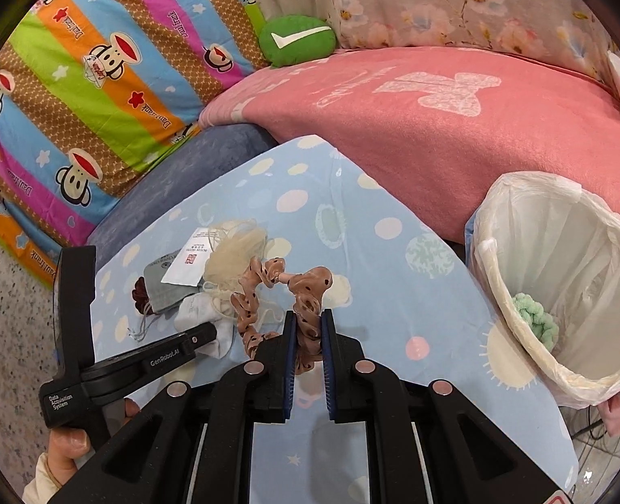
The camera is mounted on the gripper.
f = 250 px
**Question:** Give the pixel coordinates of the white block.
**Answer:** not in view

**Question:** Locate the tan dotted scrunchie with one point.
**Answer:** x=304, y=301

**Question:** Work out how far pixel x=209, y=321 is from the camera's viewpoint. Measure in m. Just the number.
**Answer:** 0.223

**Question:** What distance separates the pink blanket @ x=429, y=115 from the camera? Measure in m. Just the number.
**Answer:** 0.301

